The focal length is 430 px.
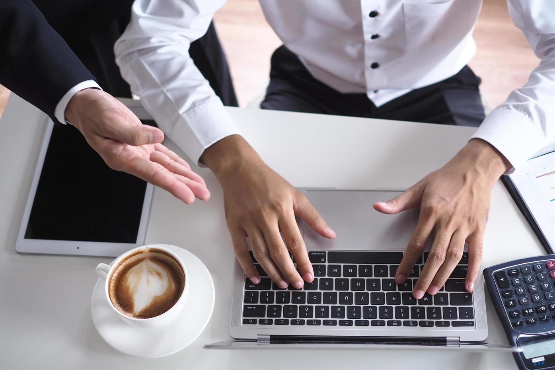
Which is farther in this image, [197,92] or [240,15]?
[240,15]

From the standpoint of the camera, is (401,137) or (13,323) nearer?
(13,323)

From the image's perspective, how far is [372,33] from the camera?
100 centimetres

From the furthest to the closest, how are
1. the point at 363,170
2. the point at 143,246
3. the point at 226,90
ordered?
the point at 226,90 > the point at 363,170 > the point at 143,246

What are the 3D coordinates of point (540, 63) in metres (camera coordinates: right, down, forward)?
(0.53, -0.25, 0.86)

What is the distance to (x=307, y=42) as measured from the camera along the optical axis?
1.09 meters

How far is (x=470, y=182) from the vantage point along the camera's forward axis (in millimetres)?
767

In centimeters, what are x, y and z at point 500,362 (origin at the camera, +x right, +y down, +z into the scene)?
(35, 28, 66)

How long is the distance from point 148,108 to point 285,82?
480 mm

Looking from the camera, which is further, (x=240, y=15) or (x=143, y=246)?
(x=240, y=15)

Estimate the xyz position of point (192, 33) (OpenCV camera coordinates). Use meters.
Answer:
(-0.19, -0.35, 0.97)

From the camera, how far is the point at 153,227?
0.81 metres

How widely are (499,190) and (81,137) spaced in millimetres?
843

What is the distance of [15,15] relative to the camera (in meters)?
0.77

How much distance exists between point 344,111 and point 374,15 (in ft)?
1.02

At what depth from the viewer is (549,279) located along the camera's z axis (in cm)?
67

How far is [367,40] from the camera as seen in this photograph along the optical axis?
1011 millimetres

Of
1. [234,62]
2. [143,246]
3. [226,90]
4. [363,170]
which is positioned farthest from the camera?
[234,62]

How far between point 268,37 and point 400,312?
1732mm

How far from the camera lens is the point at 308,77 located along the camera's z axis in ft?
4.04

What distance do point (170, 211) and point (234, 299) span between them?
225mm

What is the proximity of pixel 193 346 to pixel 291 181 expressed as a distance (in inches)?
13.6

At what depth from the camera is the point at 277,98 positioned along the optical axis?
1211mm
